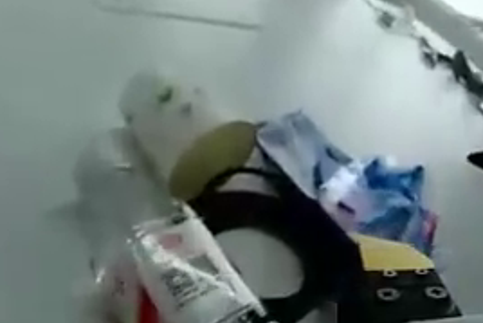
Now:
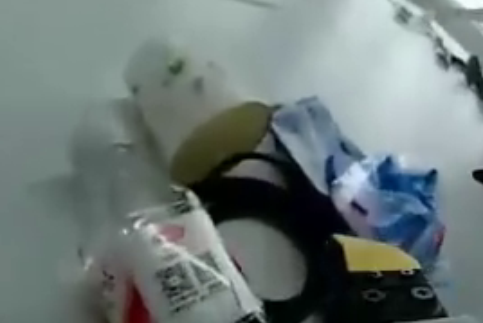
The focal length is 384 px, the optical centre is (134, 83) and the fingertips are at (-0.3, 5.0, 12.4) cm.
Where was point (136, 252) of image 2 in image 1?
[141, 259]
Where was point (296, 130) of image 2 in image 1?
[282, 143]
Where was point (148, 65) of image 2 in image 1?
[141, 95]
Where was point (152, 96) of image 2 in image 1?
[146, 123]
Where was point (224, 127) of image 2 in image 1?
[212, 146]
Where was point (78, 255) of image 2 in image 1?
[90, 268]
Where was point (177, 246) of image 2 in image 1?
[177, 250]
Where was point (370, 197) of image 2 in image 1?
[357, 197]
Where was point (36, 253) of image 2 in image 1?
[51, 271]
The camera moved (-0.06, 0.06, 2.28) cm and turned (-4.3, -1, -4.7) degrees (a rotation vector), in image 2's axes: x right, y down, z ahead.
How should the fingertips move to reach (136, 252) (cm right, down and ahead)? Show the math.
Match in image 1: (141, 259)
Lens distortion: too large to triangulate
Estimated depth ≈ 13.0 cm
Right of the camera ≈ 0.1 cm
Down from the camera ≈ 6.2 cm
Offset = (right, down, depth) - fingertips = (0.1, 6.2, 13.0) - (-0.3, 5.0, 12.4) = (0.4, 1.2, 0.6) cm
Between the fingers? maybe
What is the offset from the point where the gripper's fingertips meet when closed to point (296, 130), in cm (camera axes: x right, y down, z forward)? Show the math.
Match in image 1: (282, 143)
Lens distortion: too large to triangulate
Estimated depth ≈ 27.4 cm
Right of the camera ≈ 12.4 cm
Down from the camera ≈ 3.6 cm
Offset = (right, down, depth) - fingertips = (12.4, 3.6, 27.4) - (-0.3, 5.0, 12.4) = (12.7, -1.4, 15.0) cm
Between the fingers? no
